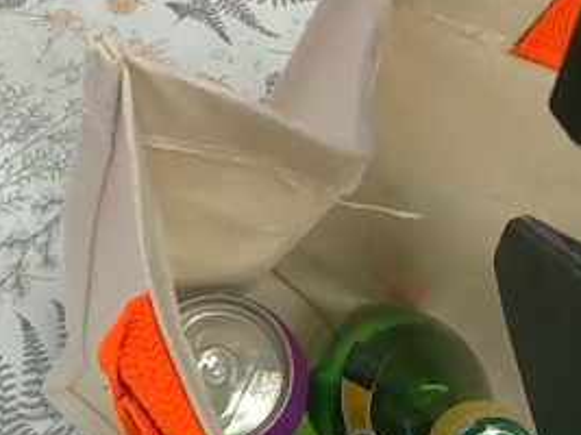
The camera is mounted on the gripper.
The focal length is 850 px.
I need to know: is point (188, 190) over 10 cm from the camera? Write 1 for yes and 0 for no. 1
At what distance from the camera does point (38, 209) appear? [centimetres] 44.5 cm
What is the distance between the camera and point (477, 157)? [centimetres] 28.4 cm
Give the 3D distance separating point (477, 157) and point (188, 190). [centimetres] 11.0 cm
